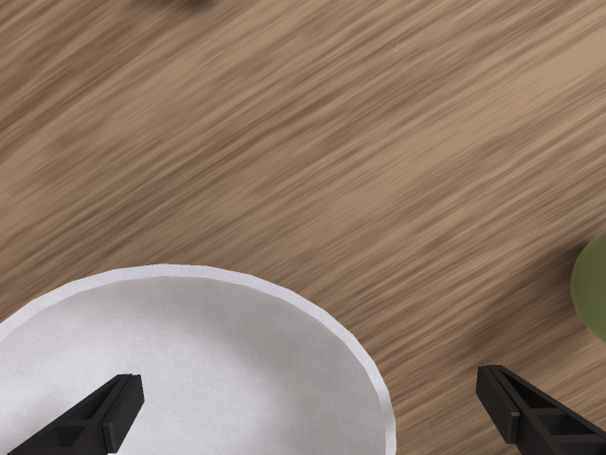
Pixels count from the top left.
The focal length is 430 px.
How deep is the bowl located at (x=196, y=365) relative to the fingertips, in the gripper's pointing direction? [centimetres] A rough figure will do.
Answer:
3
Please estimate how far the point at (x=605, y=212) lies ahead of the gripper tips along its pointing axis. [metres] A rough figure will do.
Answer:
0.04
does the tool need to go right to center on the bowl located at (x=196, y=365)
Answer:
No.
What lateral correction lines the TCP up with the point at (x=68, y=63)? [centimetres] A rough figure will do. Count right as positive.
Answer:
-6
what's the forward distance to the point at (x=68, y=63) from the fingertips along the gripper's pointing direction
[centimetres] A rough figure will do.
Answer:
3
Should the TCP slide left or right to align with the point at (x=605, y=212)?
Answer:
right
